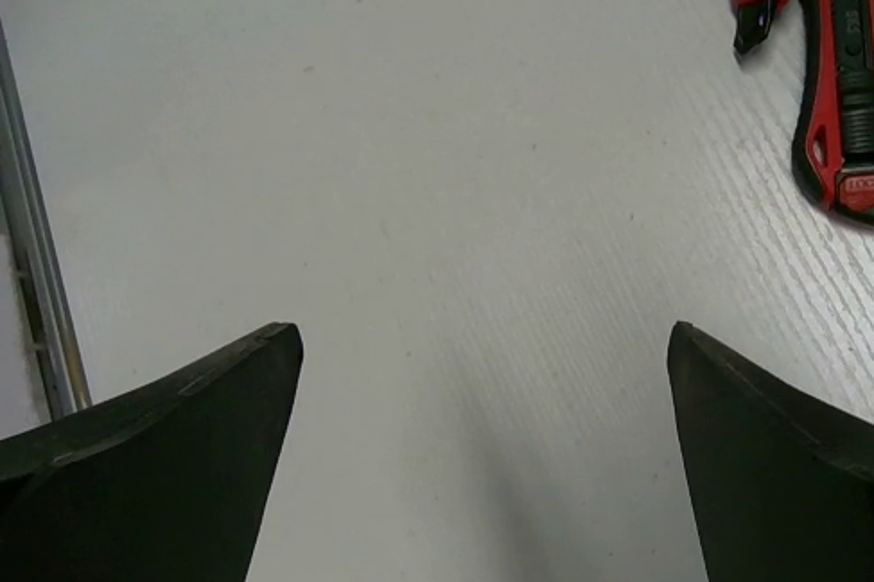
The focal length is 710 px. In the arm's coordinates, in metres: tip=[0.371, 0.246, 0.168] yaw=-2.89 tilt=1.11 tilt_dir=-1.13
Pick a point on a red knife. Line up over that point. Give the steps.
Red knife: at (853, 60)
Where the gripper would land: (623, 372)
Gap right in the picture ≈ 0.092 m
Gap up in the picture ≈ 0.115 m
Picture right, in the arm's axes = (cos(yaw), sin(yaw)) = (cos(-2.89), sin(-2.89)) = (-0.969, -0.249)
Picture up, in the arm's axes = (-sin(yaw), cos(yaw)) = (0.249, -0.969)
Move = gap right × picture right + gap up × picture up = 0.092 × (-0.969, -0.249) + 0.115 × (0.249, -0.969) = (-0.061, -0.134) m
New position = tip + move = (0.371, 0.246) + (-0.061, -0.134) = (0.310, 0.112) m
Length of the move = √((-0.061)² + (-0.134)²) = 0.147 m
Already lined up (within 0.02 m)? 0.147 ≥ 0.02, so no
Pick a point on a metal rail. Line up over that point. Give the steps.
Metal rail: at (9, 221)
Where the gripper would land: (623, 372)
Gap right in the picture ≈ -0.393 m
Gap up in the picture ≈ 0.096 m
Picture right, in the arm's axes = (cos(yaw), sin(yaw)) = (cos(-2.89), sin(-2.89)) = (-0.969, -0.249)
Picture up, in the arm's axes = (-sin(yaw), cos(yaw)) = (0.249, -0.969)
Move = gap right × picture right + gap up × picture up = -0.393 × (-0.969, -0.249) + 0.096 × (0.249, -0.969) = (0.405, 0.005) m
New position = tip + move = (0.371, 0.246) + (0.405, 0.005) = (0.776, 0.251) m
Length of the move = √(0.405² + 0.005²) = 0.405 m
Already lined up (within 0.02 m)? 0.405 ≥ 0.02, so no
